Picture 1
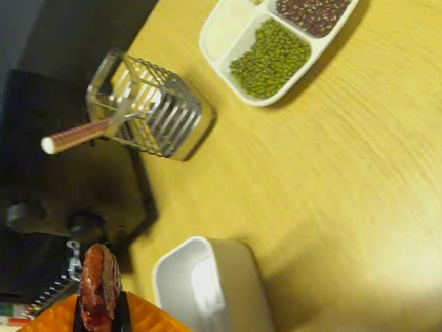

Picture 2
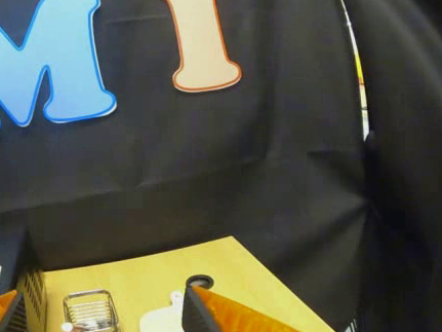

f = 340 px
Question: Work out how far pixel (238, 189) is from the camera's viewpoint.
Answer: 30.0 inches

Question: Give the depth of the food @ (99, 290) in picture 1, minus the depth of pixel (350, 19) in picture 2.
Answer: -25.0 inches

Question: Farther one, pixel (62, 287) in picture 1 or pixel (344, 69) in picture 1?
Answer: pixel (62, 287) in picture 1

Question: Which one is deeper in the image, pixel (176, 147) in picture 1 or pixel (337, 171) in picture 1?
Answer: pixel (176, 147) in picture 1

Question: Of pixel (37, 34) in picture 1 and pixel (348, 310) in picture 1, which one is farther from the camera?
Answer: pixel (37, 34) in picture 1

